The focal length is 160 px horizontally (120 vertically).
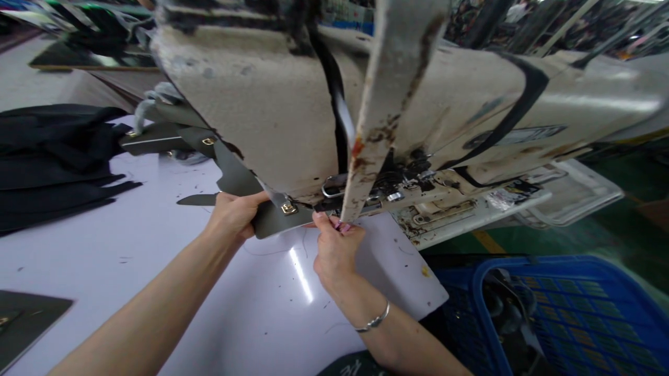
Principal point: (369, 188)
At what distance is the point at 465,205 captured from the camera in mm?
487

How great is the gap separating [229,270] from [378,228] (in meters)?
0.32

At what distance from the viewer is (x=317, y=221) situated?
0.799 ft

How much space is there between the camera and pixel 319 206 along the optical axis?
0.574 feet

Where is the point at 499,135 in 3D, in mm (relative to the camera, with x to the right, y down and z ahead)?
(96, -52, 121)

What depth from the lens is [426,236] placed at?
1.391ft

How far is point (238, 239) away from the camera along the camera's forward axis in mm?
225

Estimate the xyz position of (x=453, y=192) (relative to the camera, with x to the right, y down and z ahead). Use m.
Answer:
(0.175, 0.012, 0.343)

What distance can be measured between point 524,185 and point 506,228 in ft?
3.53

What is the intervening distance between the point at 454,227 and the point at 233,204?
1.622 ft

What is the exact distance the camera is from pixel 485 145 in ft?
0.44

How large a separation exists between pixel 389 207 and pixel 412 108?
26.0 cm

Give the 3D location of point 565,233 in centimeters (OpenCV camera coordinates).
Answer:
(189.5, 59.1, 158.0)

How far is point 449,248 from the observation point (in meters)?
1.18

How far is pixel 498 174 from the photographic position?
26.2 cm

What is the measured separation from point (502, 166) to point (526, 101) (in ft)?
0.60

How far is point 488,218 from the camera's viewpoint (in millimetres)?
497
